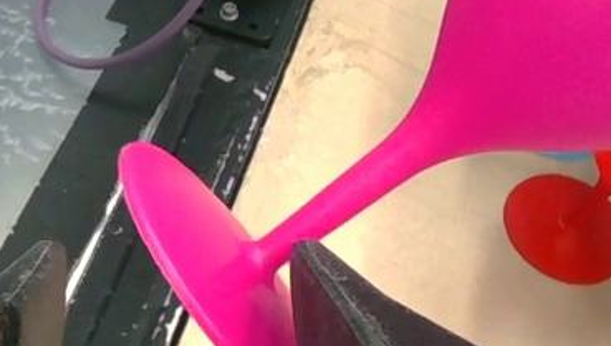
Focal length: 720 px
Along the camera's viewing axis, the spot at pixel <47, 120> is 44.0 cm out.
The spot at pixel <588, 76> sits 13.3 cm from the camera.
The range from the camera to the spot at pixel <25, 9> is 48.5 cm.
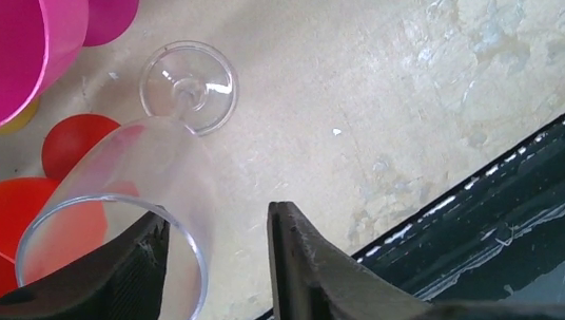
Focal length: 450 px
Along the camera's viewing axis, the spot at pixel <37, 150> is 32.4 cm out.
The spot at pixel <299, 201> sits 36.0 cm from the camera.
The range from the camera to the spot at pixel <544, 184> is 36.8 cm.
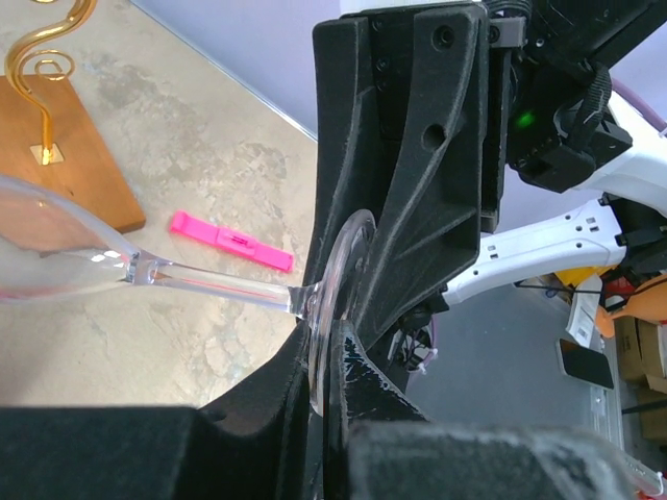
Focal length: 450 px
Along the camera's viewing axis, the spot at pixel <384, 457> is 3.2 cm out.
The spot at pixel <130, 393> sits 44.4 cm from the camera.
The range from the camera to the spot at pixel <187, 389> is 47.2 cm.
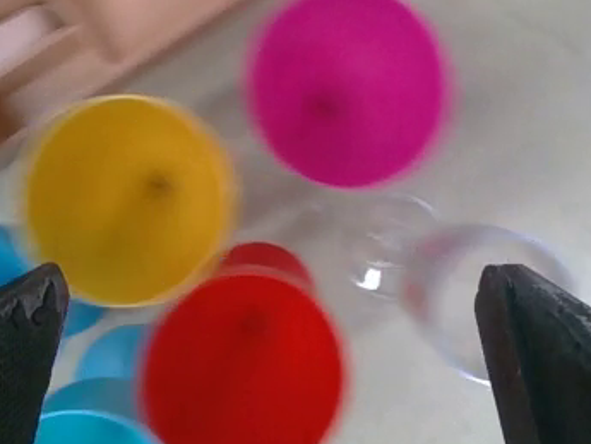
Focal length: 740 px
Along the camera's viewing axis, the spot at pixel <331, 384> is 30.9 cm out.
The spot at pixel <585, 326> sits 11.2 cm from the camera.
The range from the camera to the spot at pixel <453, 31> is 45.5 cm.
